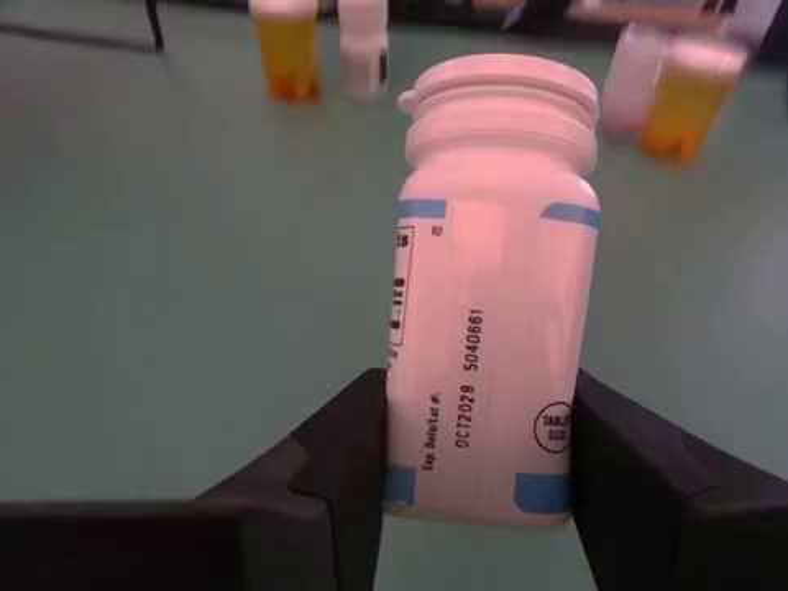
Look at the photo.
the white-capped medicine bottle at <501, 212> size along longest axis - 7.8 cm
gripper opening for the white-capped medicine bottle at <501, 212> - 3.3 cm
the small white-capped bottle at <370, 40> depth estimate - 37.0 cm
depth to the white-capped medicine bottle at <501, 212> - 8.7 cm
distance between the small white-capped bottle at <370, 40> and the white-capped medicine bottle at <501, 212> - 33.3 cm
